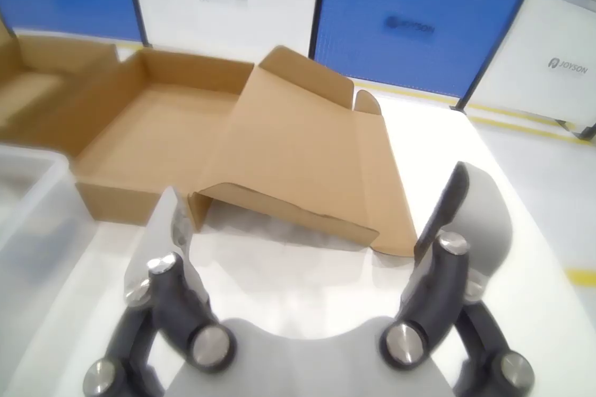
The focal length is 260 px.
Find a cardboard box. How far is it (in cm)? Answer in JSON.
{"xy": [272, 137], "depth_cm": 34.9}
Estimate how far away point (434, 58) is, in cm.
222.1
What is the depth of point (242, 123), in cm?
34.1
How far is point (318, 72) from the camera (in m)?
0.482
